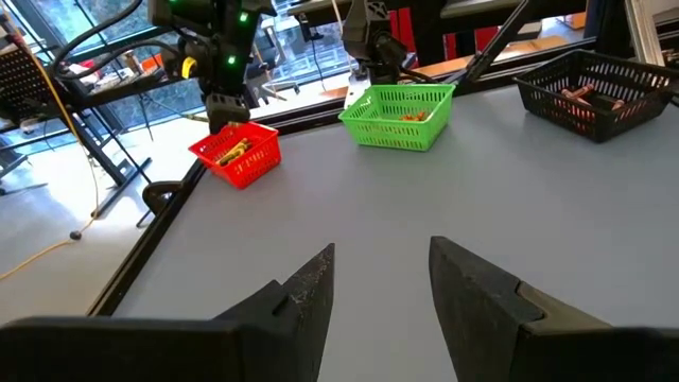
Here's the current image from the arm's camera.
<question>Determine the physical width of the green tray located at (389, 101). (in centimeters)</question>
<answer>17.0 cm</answer>
